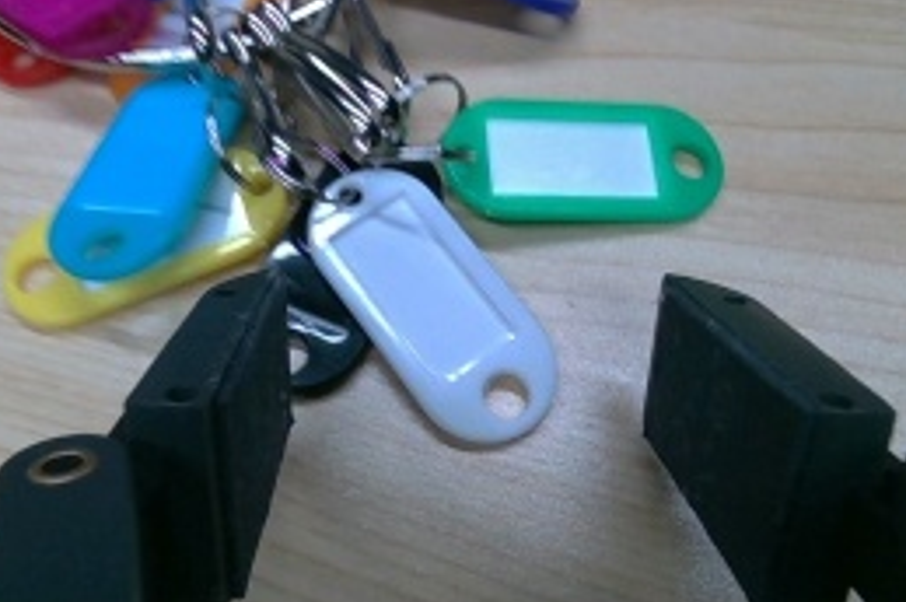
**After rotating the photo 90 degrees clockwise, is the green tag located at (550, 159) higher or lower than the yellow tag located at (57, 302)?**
Lower.

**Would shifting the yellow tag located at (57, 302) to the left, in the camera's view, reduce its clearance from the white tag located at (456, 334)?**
No.

